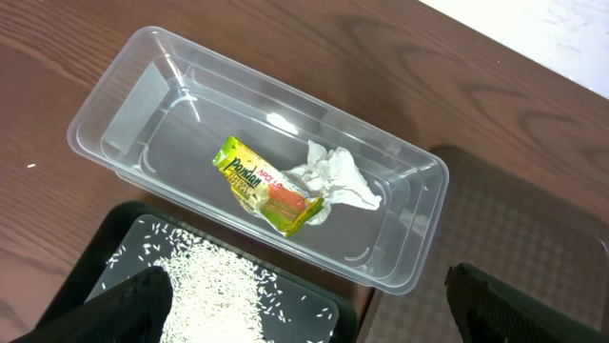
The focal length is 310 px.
Question: hand lined up w/ the snack wrapper to within 0.05 metres?
Answer: No.

Question: is the black tray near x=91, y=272 left of the jaws
Answer: Yes.

Question: Give me the side offset to the tissue, measured from the fingertips.
Answer: Right: 0.024 metres.

